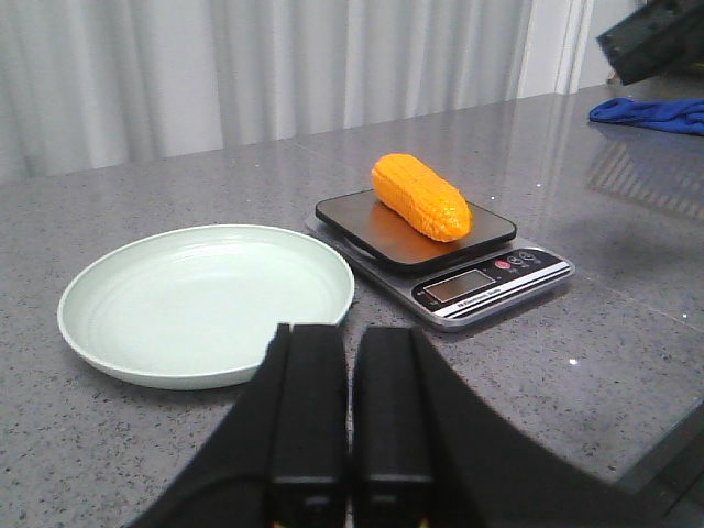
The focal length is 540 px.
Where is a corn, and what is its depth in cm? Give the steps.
Pixel: (407, 184)
Opposite edges: (405, 219), (439, 176)
Size in pixels = √((439 - 405)² + (219 - 176)²) = 55 px
Actual size ≈ 4.5 cm
Depth = focal length · actual size / size in pixels = 540 · 4.5 / 55 = 44.2 cm
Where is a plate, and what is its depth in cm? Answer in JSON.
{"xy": [179, 308], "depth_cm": 39.1}
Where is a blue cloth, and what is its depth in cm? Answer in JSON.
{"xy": [680, 116], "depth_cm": 90.0}
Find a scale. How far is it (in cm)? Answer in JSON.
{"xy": [458, 283], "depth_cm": 39.9}
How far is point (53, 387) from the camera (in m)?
0.325
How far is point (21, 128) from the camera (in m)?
0.657
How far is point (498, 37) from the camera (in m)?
1.040
